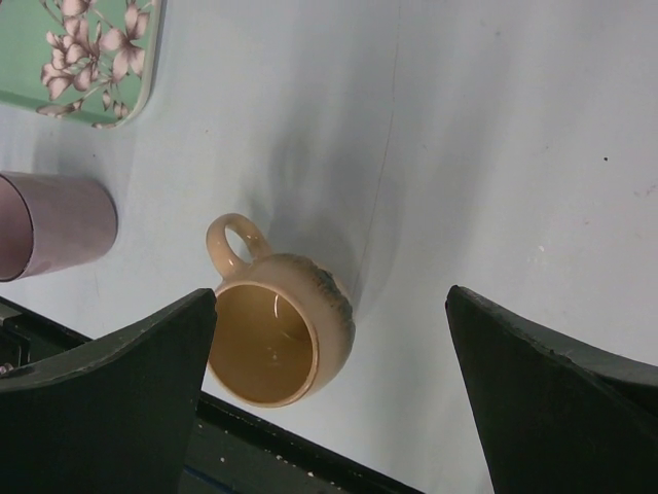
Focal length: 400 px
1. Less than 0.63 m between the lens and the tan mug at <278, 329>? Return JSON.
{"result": true}
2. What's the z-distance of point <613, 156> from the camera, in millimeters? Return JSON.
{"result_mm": 253}
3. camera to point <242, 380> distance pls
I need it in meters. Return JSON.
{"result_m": 0.271}
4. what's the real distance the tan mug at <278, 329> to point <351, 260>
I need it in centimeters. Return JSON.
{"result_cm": 7.9}
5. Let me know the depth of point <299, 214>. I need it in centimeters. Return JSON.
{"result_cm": 32.5}
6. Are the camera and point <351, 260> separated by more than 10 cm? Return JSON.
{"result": true}
